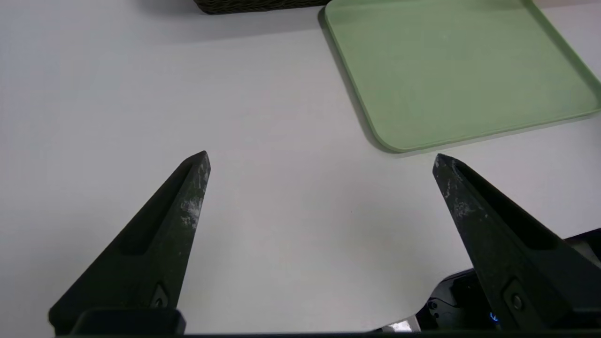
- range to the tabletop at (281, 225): 31.4 centimetres.
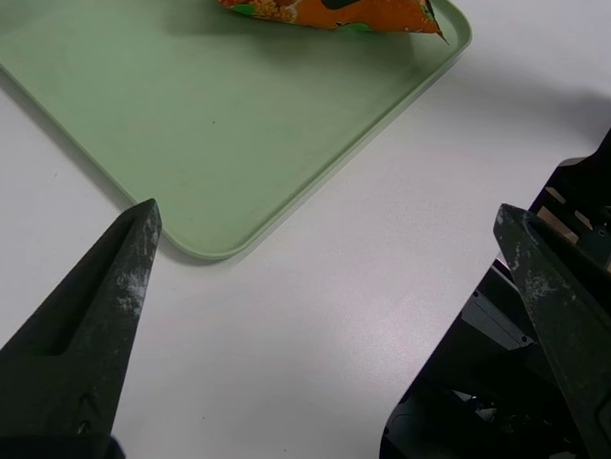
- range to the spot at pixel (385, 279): 32.8 centimetres.
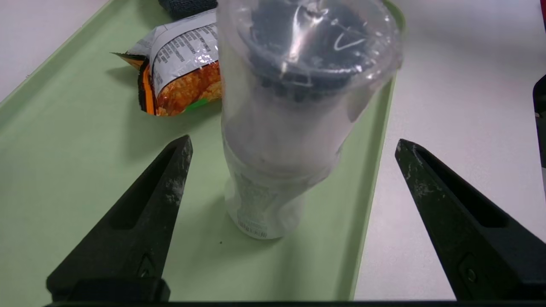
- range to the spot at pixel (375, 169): 20.8 centimetres.
